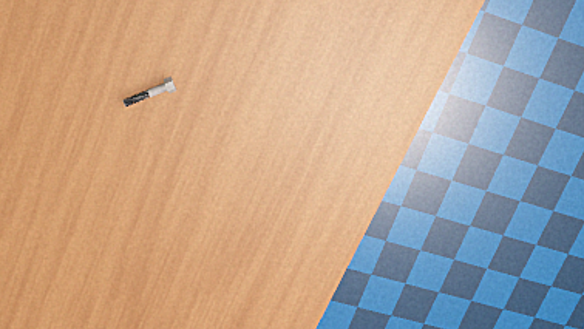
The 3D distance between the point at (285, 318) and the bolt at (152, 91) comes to 17.5 centimeters.
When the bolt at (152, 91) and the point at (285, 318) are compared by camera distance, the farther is the point at (285, 318).
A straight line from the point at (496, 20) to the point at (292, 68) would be 12.3 centimeters long.
